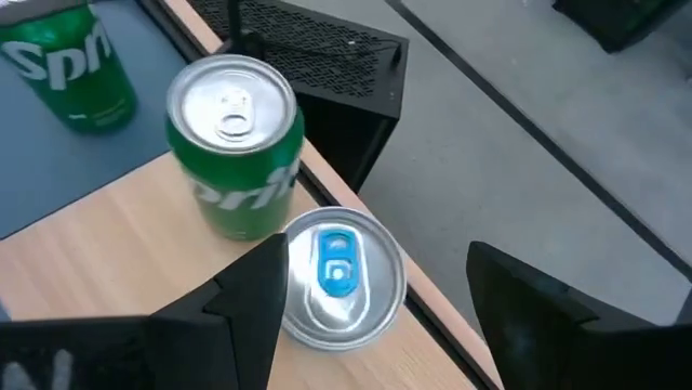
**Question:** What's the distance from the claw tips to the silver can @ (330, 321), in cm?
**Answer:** ~2.9 cm.

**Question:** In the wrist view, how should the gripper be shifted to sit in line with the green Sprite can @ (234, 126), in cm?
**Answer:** 6.1 cm to the left / 3.1 cm up.

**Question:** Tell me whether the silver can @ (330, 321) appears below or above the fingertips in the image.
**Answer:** Below.

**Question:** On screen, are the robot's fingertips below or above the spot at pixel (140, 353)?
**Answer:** Above.

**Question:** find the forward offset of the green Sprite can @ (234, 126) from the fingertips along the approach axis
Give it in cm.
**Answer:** ~5.7 cm.

